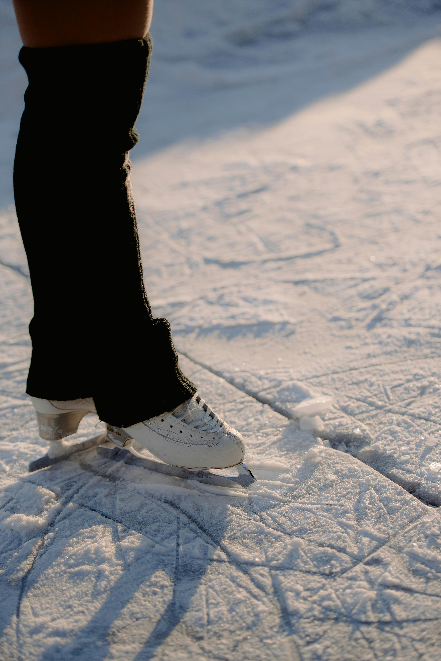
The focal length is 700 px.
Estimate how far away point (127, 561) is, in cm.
73.9
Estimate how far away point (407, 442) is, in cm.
86.3
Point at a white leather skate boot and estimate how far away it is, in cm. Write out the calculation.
Pixel: (186, 437)
Opposite edges: (107, 428), (244, 444)
Apparent span = √((244 − 107)² + (444 − 428)²) = 138 px
True span ≈ 16.0 cm
Distance from the camera = focal length × true span / apparent span = 700 × 16.0 / 138 = 81.2 cm
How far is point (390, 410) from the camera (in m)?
0.926
